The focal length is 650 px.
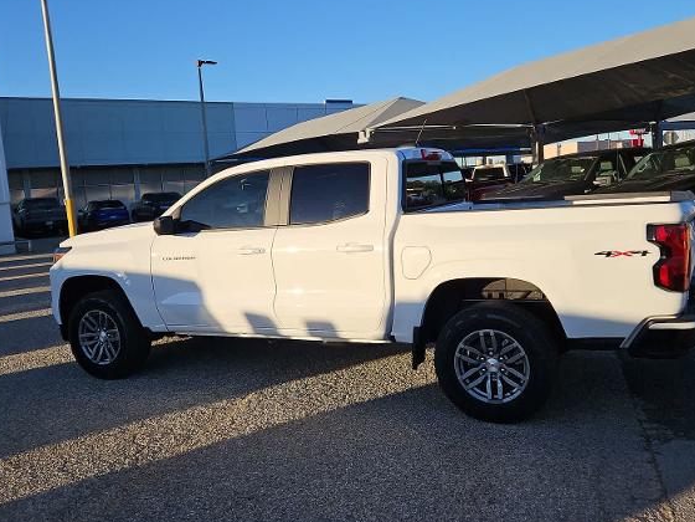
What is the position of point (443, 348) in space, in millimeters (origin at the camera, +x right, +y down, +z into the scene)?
(656, 596, 4422)

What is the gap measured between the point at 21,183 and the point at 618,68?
33596 millimetres

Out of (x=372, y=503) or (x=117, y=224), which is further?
(x=117, y=224)

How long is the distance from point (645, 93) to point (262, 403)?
1162 cm

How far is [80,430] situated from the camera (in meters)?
4.73

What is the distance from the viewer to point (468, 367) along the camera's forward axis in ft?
14.5

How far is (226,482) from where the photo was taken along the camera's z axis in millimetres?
3778

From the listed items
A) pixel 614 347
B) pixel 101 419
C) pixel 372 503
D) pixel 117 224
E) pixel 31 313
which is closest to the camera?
pixel 372 503

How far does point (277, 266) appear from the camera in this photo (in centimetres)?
509

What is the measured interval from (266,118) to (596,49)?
33.1 metres

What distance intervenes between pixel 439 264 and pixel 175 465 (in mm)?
2126

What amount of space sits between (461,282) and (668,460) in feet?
5.53

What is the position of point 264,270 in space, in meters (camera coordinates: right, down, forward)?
(-0.65, 0.07, 5.15)

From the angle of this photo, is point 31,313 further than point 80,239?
Yes

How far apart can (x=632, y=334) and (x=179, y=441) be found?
9.90ft

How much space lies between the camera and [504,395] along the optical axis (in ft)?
14.3

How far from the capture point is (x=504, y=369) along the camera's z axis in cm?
431

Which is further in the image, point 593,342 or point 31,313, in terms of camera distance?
point 31,313

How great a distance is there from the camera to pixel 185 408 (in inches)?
200

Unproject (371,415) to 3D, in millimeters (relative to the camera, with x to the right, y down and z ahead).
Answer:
(175, 1109, 4675)

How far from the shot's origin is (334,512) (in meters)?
3.37

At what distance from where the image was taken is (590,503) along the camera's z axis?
130 inches

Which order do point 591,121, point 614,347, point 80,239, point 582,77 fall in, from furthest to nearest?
point 591,121 → point 582,77 → point 80,239 → point 614,347
